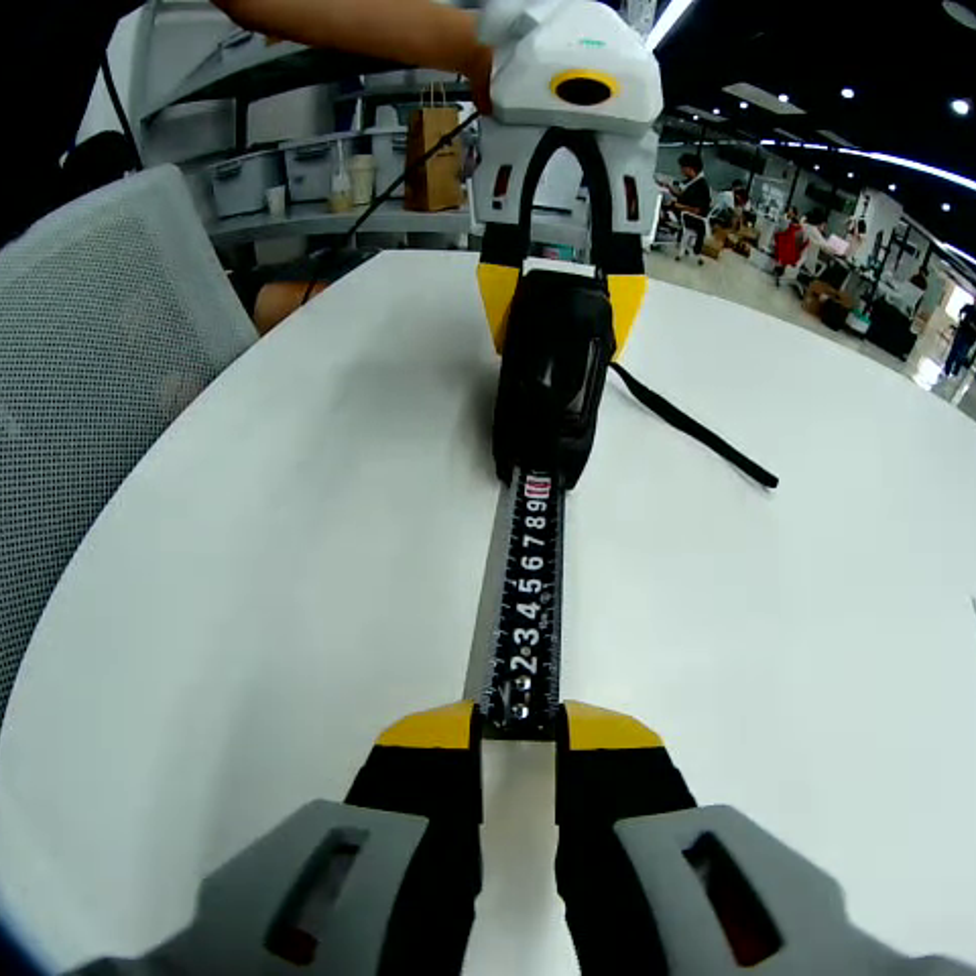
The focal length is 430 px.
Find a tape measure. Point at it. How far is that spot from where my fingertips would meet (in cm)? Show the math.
Where the fingertips would meet: at (540, 697), depth ≈ 12.5 cm
Tape measure: at (521, 696), depth ≈ 12.2 cm
Ahead = object depth − fingertip depth = 12.2 − 12.5 = -0.3 cm
Right of the fingertips ≈ -0.6 cm
Down from the fingertips ≈ -0.2 cm
Total distance = √(ahead² + right² + down²) = √((-0.3)² + (-0.6)² + (-0.2)²) = 0.7 cm
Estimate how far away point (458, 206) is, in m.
0.863
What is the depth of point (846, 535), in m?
0.214
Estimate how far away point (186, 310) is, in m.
0.225
